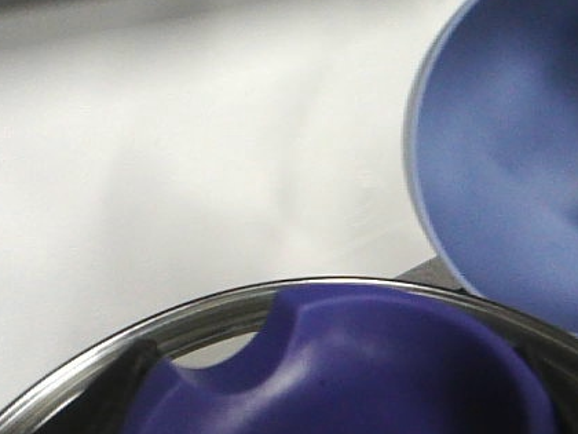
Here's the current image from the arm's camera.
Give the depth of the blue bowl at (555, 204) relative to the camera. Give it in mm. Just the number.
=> 320
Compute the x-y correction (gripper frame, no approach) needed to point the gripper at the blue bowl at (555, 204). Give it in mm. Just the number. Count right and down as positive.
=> (107, 43)
